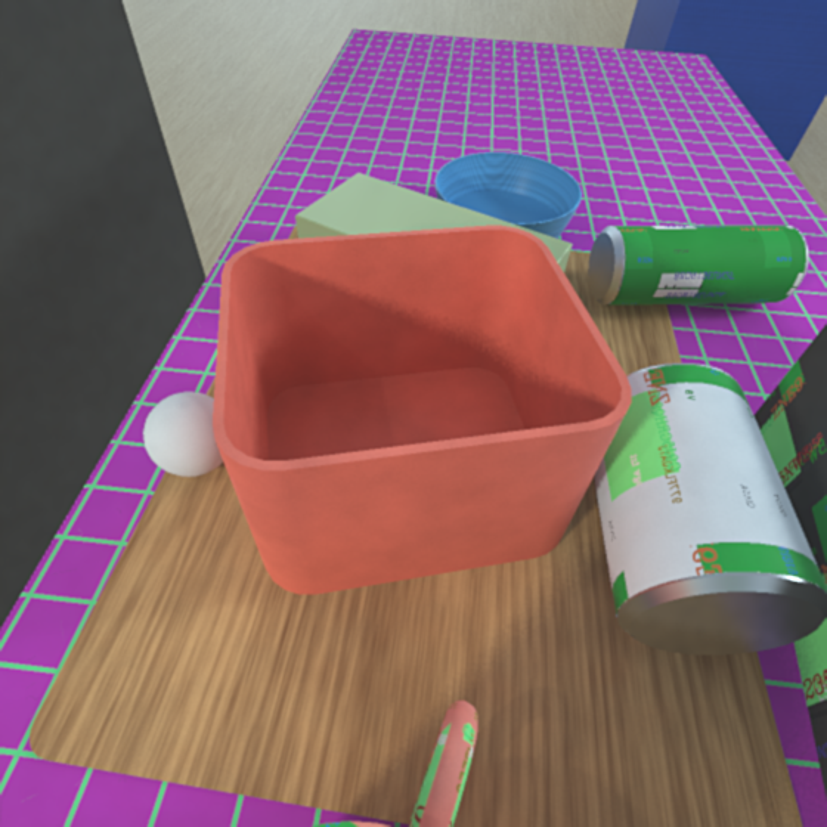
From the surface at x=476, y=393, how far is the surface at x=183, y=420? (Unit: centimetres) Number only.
16.3
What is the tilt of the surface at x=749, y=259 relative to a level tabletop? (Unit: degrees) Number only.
47
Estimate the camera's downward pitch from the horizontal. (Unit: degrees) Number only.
50
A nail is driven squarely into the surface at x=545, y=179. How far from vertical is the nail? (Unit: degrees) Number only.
75
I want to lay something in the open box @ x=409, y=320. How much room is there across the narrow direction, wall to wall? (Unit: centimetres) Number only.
12.5
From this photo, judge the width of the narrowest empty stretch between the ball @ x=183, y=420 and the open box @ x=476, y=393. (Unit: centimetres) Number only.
1.1
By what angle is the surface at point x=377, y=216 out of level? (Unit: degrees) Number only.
0
